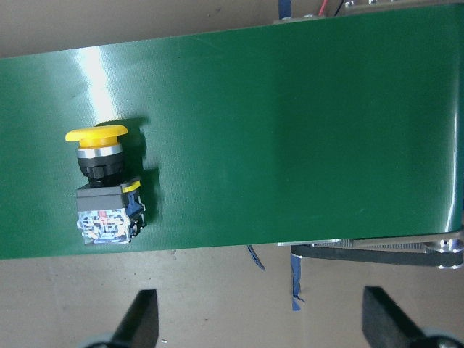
jaw alignment to the yellow-capped button at (102,135): 9.8 cm left; 7.5 cm up.
range to the yellow-capped button at (102,135): 22.2 cm.
